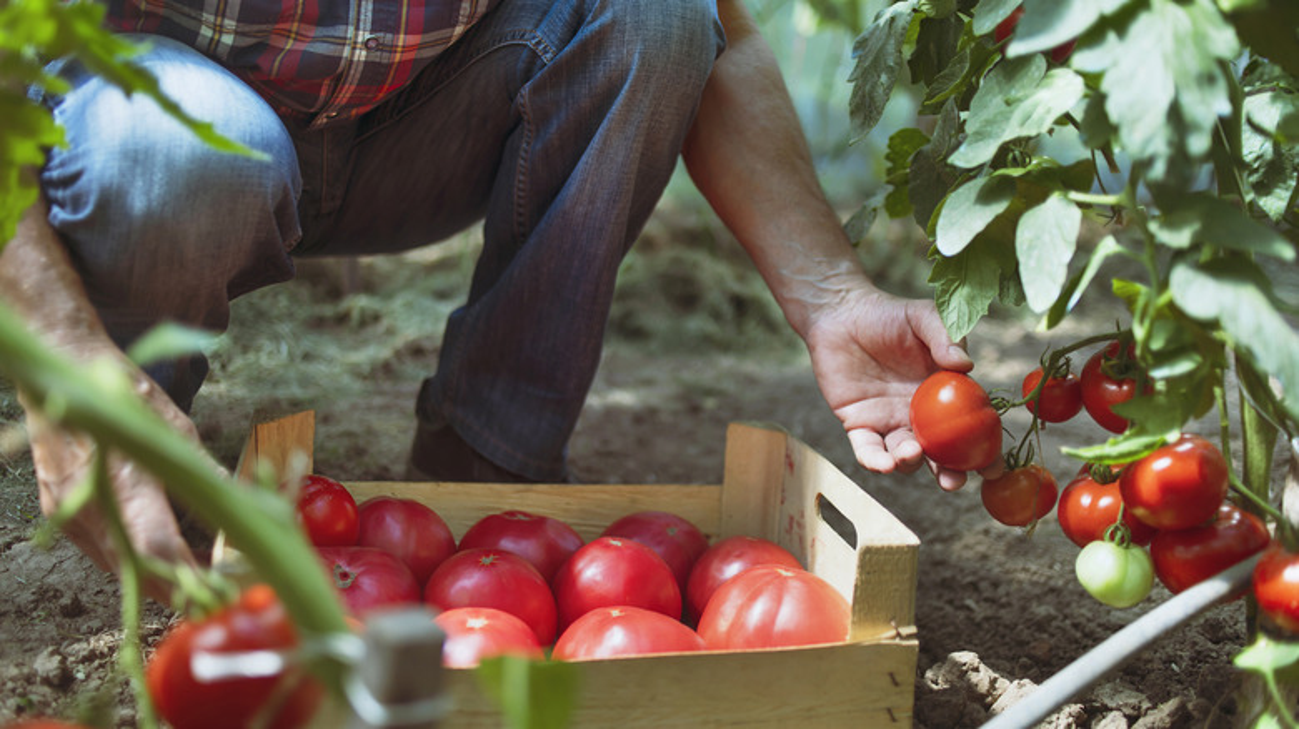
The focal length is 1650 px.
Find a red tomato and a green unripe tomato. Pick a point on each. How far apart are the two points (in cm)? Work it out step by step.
Red tomato: pixel (623, 634), depth ≈ 102.5 cm
Green unripe tomato: pixel (1114, 573), depth ≈ 98.3 cm
Difference in the image plane ≈ 29.6 cm
Depth difference = 102.5 - 98.3 = 4.2 cm
Straight-line distance = sqrt(difference in the image plane^2 + depth difference^2) = sqrt(29.6^2 + 4.2^2) = 29.9 cm
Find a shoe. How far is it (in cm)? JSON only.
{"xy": [452, 460], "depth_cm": 148.6}
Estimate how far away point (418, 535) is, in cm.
119.6
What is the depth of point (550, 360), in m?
1.399
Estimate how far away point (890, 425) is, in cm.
122.8
